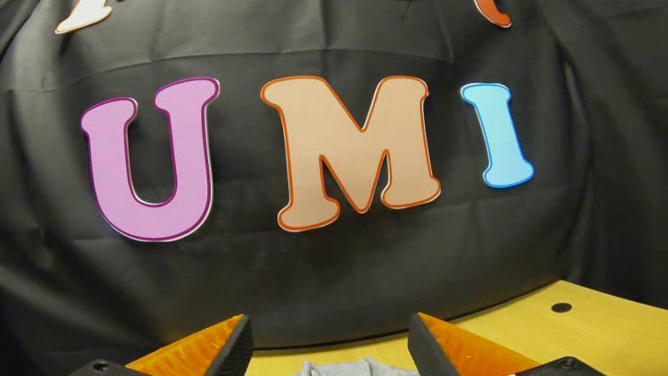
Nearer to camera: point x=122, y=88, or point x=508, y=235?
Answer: point x=122, y=88
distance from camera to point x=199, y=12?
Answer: around 490 millimetres
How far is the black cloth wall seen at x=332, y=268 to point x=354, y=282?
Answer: around 57 millimetres
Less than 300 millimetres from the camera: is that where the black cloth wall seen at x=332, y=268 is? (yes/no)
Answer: no
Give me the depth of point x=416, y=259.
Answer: around 559 millimetres
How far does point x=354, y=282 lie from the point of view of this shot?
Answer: around 567 millimetres
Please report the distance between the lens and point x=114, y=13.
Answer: around 430 millimetres
